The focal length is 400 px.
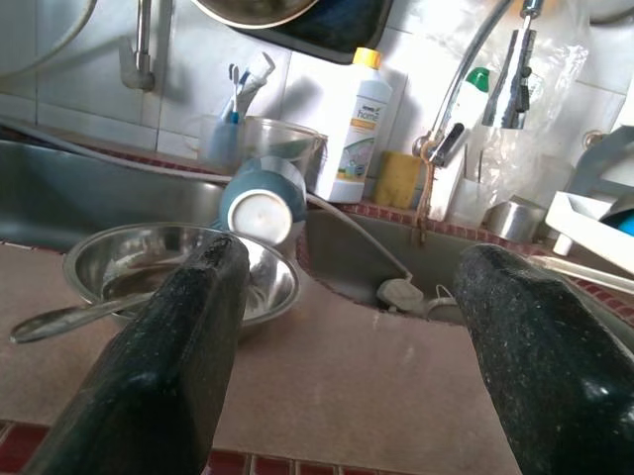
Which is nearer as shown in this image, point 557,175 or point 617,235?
point 617,235

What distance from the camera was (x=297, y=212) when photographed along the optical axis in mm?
352

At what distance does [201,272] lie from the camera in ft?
0.250

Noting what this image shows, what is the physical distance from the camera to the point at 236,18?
571 millimetres

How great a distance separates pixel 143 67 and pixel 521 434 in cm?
65.2

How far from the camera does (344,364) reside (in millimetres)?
249

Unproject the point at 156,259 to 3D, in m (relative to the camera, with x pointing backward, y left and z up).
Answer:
(-0.300, 0.122, -0.020)

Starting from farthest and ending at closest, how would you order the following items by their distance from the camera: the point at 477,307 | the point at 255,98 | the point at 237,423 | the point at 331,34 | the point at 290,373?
1. the point at 255,98
2. the point at 331,34
3. the point at 290,373
4. the point at 237,423
5. the point at 477,307

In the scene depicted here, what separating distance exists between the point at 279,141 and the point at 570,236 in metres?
0.461

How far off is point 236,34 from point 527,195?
51.9cm

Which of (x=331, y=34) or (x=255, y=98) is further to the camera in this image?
(x=255, y=98)

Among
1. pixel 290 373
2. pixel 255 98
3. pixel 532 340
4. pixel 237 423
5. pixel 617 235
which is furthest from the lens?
pixel 255 98

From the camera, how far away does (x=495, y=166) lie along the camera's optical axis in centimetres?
64.2

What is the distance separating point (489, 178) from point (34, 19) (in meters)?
0.741

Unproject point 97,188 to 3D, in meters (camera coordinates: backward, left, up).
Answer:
(-0.594, 0.330, 0.066)

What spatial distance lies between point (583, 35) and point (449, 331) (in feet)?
1.708

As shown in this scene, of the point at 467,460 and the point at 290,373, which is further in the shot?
the point at 290,373

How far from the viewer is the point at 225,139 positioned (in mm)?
610

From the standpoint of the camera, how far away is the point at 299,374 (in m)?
0.231

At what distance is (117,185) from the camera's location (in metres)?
0.595

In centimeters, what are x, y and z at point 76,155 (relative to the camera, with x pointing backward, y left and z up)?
(-57.9, 35.2, 11.2)

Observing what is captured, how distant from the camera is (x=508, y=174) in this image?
57.4 cm

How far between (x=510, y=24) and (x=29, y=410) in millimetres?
675
